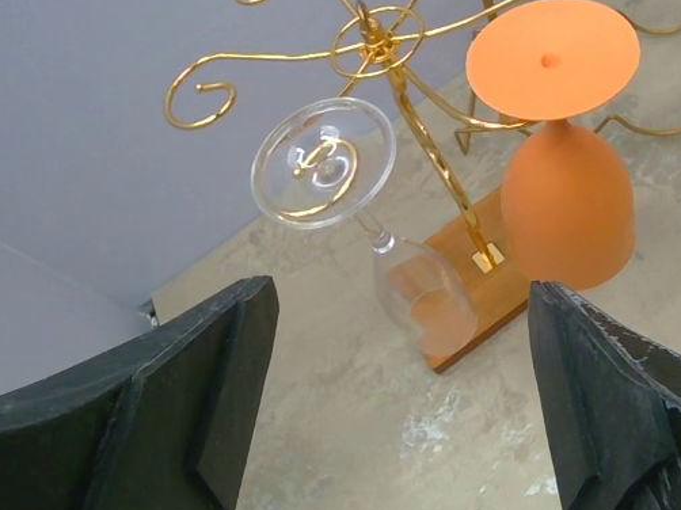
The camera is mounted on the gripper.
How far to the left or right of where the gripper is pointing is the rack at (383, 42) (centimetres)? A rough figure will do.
Left 2 cm.
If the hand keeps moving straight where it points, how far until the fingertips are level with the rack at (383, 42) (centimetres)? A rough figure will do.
21 cm.
